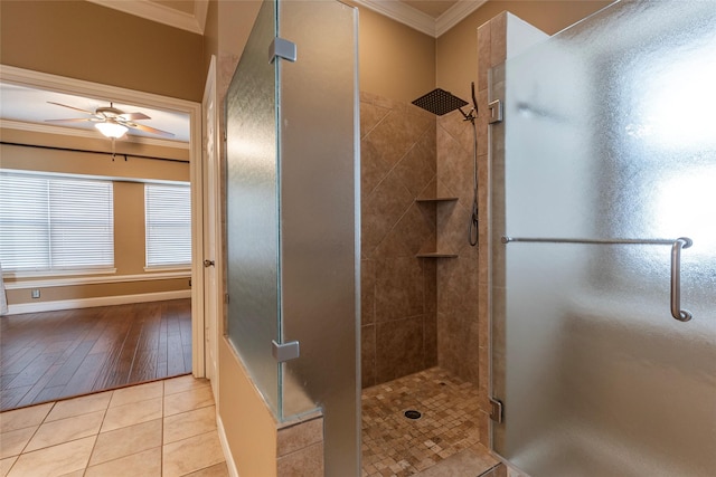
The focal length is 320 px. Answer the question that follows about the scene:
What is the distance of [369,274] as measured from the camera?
2.30 m

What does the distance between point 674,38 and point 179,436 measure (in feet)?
9.80

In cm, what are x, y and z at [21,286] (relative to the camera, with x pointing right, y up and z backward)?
(-498, -71, -467)

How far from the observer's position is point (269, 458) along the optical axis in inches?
39.6

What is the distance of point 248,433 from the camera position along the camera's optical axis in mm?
1276

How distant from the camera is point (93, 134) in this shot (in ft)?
16.0

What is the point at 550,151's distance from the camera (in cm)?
138

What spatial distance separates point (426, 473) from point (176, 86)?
121 inches

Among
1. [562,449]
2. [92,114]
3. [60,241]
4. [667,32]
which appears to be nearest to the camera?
[667,32]

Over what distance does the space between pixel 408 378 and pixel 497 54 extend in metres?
2.18

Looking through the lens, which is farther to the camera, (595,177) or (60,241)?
(60,241)

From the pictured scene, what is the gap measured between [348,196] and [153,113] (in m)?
4.49

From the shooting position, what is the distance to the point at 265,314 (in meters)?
1.13

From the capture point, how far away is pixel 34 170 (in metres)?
4.56

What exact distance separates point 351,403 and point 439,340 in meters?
1.68

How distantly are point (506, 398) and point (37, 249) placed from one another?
6591mm

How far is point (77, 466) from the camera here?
1.67 metres

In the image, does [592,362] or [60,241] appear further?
[60,241]

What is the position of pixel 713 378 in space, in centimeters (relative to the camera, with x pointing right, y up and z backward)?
(112, -44, -99)

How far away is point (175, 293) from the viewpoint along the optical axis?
587cm

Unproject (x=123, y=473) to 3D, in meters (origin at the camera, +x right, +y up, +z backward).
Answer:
(-1.20, -1.21, -1.62)

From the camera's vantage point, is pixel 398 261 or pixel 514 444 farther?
pixel 398 261

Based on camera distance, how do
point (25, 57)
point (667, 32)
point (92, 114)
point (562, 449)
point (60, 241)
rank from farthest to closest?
point (60, 241) > point (92, 114) > point (25, 57) > point (562, 449) > point (667, 32)
